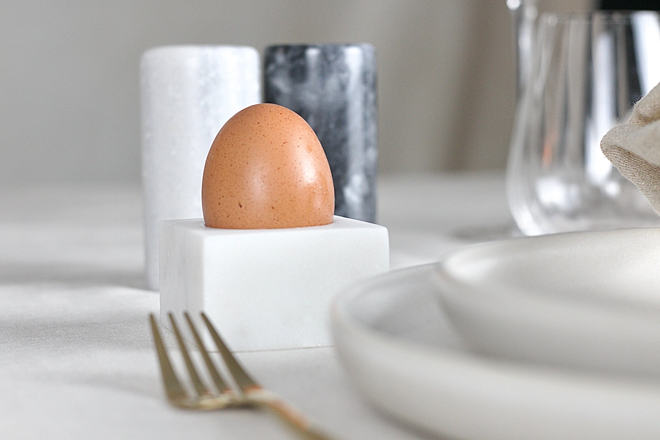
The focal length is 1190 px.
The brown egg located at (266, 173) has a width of 4.2 cm.
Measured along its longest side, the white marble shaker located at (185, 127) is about 10.4 cm.
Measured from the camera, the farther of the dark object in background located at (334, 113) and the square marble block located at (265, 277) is the dark object in background.
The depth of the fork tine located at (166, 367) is 31.7 cm.
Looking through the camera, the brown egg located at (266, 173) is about 39.1 cm away.
